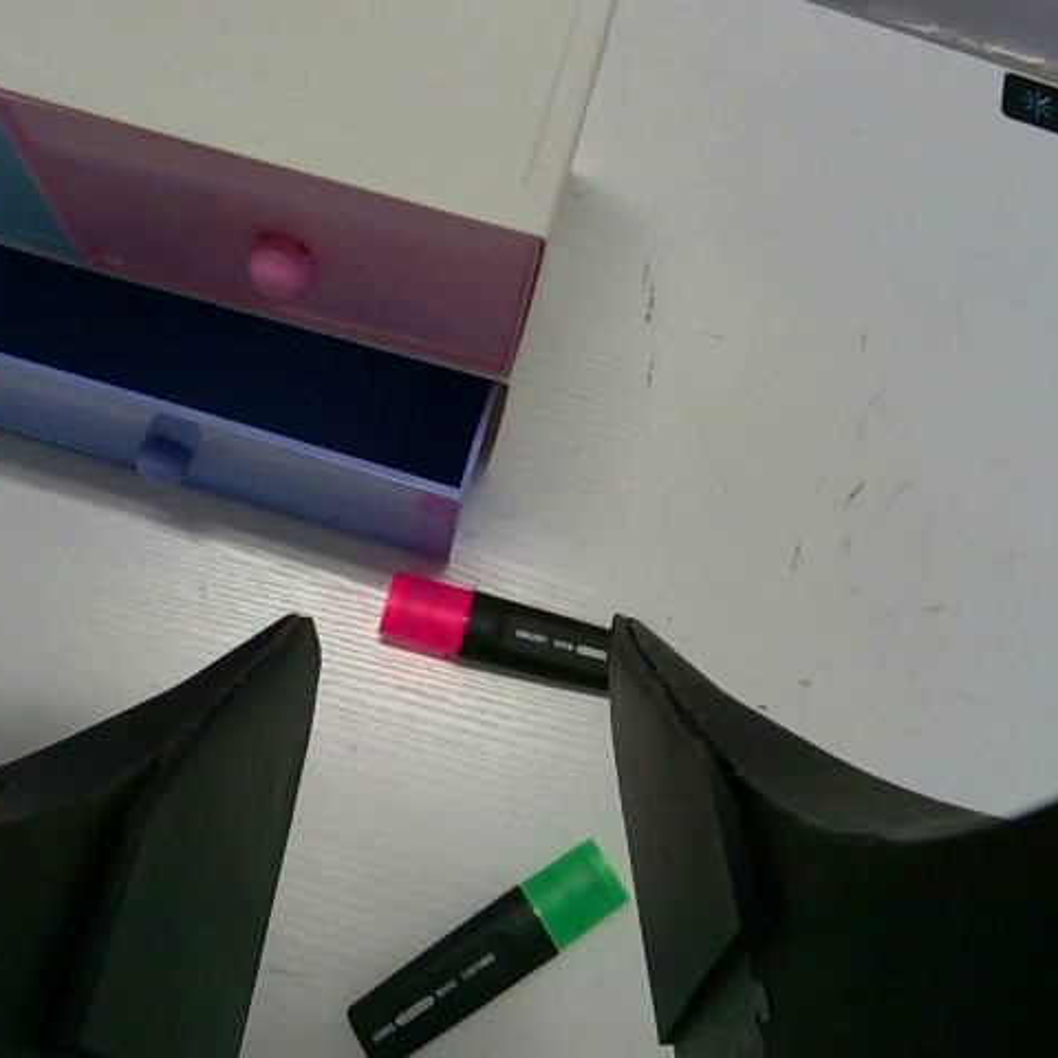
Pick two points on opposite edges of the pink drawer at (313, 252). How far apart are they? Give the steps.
Actual size: about 14.9 cm
Endpoints: (37, 177), (524, 310)
Apparent size = sqrt((524 - 37)^2 + (310 - 177)^2) = 505 px
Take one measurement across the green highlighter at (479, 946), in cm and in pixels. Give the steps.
Actual size: about 2.6 cm
Endpoints: (464, 924), (508, 987)
Apparent size = sqrt((508 - 464)^2 + (987 - 924)^2) = 77 px
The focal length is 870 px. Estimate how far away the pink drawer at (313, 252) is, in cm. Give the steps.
Distance = focal length * actual size / apparent size = 870 * 14.9 / 505 = 25.7 cm
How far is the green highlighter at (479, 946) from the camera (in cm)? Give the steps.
Distance = focal length * actual size / apparent size = 870 * 2.6 / 77 = 29.4 cm
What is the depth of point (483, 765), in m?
0.334
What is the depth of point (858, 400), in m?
0.404
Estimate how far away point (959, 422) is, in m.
0.407
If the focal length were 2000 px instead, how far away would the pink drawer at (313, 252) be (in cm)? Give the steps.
Distance = focal length * actual size / apparent size = 2000 * 14.9 / 505 = 59.0 cm
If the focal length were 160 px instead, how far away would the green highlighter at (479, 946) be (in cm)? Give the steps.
Distance = focal length * actual size / apparent size = 160 * 2.6 / 77 = 5.4 cm
